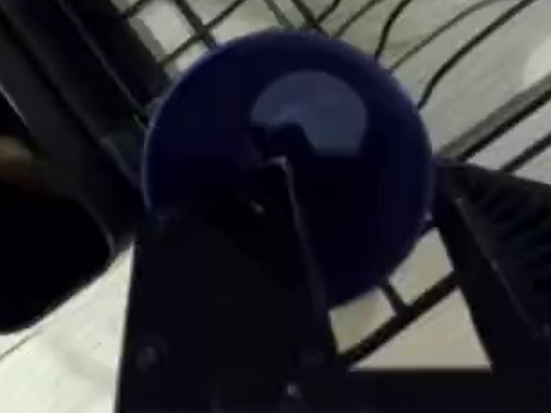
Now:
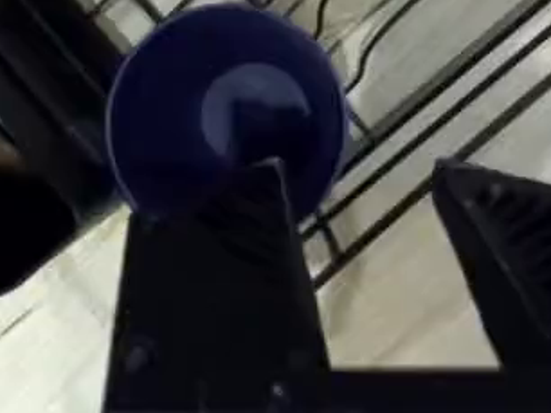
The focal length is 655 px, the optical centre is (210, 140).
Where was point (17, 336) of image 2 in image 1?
[13, 365]
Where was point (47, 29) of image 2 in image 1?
[80, 27]
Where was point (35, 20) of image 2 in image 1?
[66, 16]
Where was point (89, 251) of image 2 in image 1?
hidden
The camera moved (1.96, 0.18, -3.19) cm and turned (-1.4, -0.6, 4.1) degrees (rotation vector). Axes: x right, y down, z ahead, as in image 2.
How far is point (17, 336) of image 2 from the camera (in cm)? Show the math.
Match in image 1: (13, 365)
Lens distortion: small
Corrected for the turn = (13, 365) rotated by (1.4, 0.6, -4.1) degrees = (38, 360)
Parallax in y = 360 - 336 = 24 px
Pixels from centre = 360 - 140 = 220 px
Depth = (focal length · move down - pixels from centre · move ahead) / parallax = (655 · 0.18 - 220 · (-3.19)) / 24 = (117.9 - (-701.8)) / 24 = 819.7 / 24 = 34.2 cm
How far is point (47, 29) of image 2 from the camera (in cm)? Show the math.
Match in image 1: (80, 27)
Lens distortion: small
Corrected for the turn = (80, 27) rotated by (1.4, 0.6, -4.1) degrees = (78, 20)
Parallax in x = 78 - 47 = 31 px
Pixels from centre = 78 - 210 = -132 px
Depth = (focal length · move right - pixels from centre · move ahead) / parallax = (655 · 1.96 - (-132) · (-3.19)) / 31 = (1283.8 - 421.08) / 31 = 862.72 / 31 = 27.8 cm
